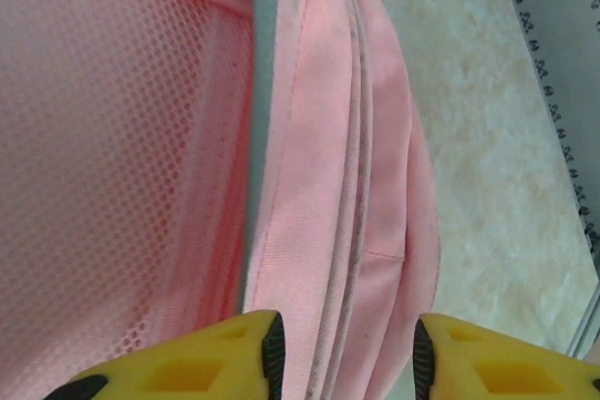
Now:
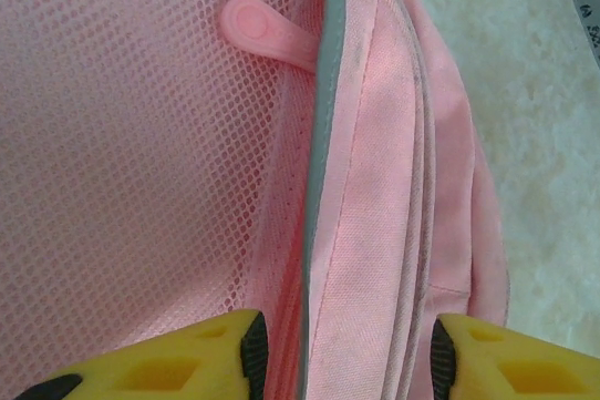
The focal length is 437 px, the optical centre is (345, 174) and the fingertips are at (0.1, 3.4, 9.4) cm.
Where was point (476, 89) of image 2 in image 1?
[413, 64]
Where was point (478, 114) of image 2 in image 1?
[415, 89]
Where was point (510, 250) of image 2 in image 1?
[443, 223]
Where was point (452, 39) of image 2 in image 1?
[391, 12]
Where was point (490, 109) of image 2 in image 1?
[427, 84]
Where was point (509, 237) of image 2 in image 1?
[442, 210]
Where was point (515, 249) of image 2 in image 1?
[447, 222]
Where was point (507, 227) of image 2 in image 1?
[440, 201]
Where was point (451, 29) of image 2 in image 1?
[390, 1]
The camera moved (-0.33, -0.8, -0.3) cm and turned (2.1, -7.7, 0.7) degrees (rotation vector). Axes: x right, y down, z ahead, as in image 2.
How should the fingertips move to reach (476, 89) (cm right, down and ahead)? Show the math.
Same point in image 1: (413, 64)
Lens distortion: small
Corrected for the turn = (413, 64) rotated by (-2.1, 7.7, -0.7) degrees = (473, 77)
Disparity in y = 77 - 89 = -12 px
Pixels from centre = 77 - 174 = -97 px
Depth = (focal length * move down - pixels from centre * move ahead) / disparity = (437 * (-0.8) - (-97) * (-0.3)) / (-12) = (-349.6 - 29.1) / (-12) = -378.7 / (-12) = 31.6 cm
Right of the camera = (x - centre x) * depth / focal length = (476 - 345) * 31.6 / 437 = 9.5 cm
Down from the camera = (y - centre y) * depth / focal length = (89 - 174) * 31.6 / 437 = -6.1 cm
Offset = (right, down, depth) - fingertips = (9.5, -6.1, 31.6) - (0.1, 3.4, 9.4) = (9.4, -9.5, 22.2) cm
Would closing now pinch that exact spot? no
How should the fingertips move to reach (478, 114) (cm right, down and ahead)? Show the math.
Same point in image 1: (415, 89)
Lens distortion: small
Corrected for the turn = (415, 89) rotated by (-2.1, 7.7, -0.7) degrees = (475, 102)
Disparity in y = 102 - 114 = -12 px
Pixels from centre = 102 - 174 = -72 px
Depth = (focal length * move down - pixels from centre * move ahead) / disparity = (437 * (-0.8) - (-72) * (-0.3)) / (-12) = (-349.6 - 21.6) / (-12) = -371.2 / (-12) = 30.9 cm
Right of the camera = (x - centre x) * depth / focal length = (478 - 345) * 30.9 / 437 = 9.4 cm
Down from the camera = (y - centre y) * depth / focal length = (114 - 174) * 30.9 / 437 = -4.2 cm
Offset = (right, down, depth) - fingertips = (9.4, -4.2, 30.9) - (0.1, 3.4, 9.4) = (9.3, -7.6, 21.5) cm
Would closing now pinch that exact spot? no
